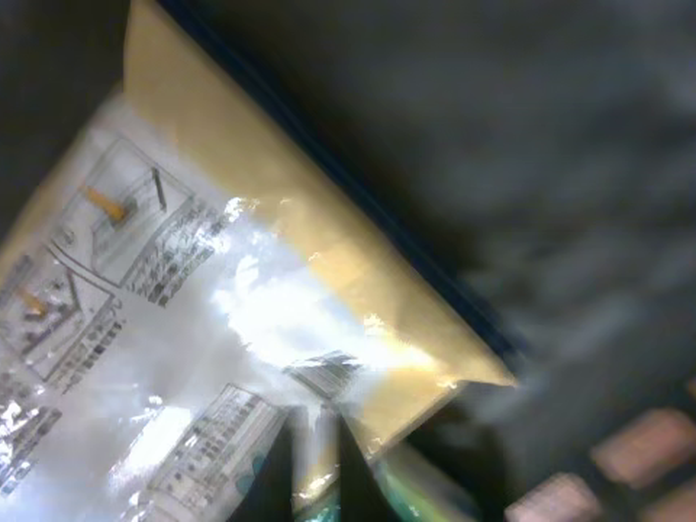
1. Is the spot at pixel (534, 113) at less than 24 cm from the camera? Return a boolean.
true
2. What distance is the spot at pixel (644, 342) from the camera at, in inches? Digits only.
6.4
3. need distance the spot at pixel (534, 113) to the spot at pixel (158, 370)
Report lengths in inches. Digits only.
5.1
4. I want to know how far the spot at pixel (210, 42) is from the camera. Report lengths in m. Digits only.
0.125
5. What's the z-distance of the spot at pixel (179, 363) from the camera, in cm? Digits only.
12.7
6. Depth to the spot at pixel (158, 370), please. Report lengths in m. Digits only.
0.127
